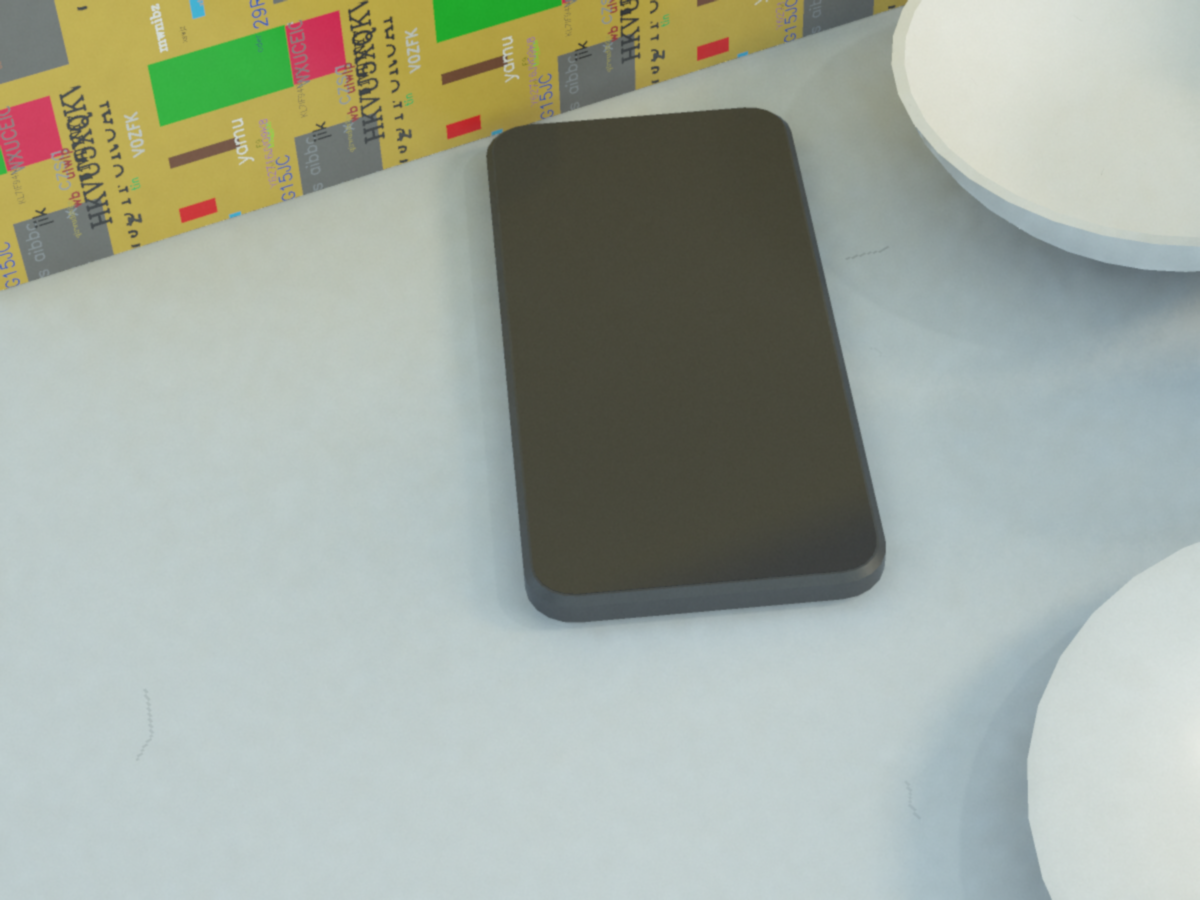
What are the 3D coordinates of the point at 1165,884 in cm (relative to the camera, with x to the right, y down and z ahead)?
(10.1, 7.8, 43.2)

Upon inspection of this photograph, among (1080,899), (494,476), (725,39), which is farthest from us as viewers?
(725,39)

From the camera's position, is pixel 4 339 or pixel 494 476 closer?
pixel 494 476

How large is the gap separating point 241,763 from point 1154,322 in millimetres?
229

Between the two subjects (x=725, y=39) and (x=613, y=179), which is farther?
(x=725, y=39)

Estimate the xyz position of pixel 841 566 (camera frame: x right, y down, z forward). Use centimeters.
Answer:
(4.9, 2.4, 48.7)

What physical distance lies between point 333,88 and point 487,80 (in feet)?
0.132

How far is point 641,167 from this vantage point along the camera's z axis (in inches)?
22.66

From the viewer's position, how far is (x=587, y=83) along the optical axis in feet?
1.967

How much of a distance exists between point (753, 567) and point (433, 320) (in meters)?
0.109

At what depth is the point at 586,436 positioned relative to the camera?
51.5 cm

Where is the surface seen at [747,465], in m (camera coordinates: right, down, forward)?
(0.031, 0.003, 0.507)

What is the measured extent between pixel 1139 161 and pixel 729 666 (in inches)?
7.14

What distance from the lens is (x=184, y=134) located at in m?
0.556

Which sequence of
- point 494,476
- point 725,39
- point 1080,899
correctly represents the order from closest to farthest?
point 1080,899 < point 494,476 < point 725,39

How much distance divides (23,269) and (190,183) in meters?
0.044

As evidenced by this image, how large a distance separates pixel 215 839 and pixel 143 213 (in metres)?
0.174

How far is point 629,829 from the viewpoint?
455mm

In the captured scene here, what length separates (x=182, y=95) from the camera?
549 millimetres

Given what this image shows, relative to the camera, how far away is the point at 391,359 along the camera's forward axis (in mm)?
544

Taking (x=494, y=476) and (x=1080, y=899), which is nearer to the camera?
(x=1080, y=899)

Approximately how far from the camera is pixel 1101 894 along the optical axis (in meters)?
0.426

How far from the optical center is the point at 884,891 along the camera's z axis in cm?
44.4
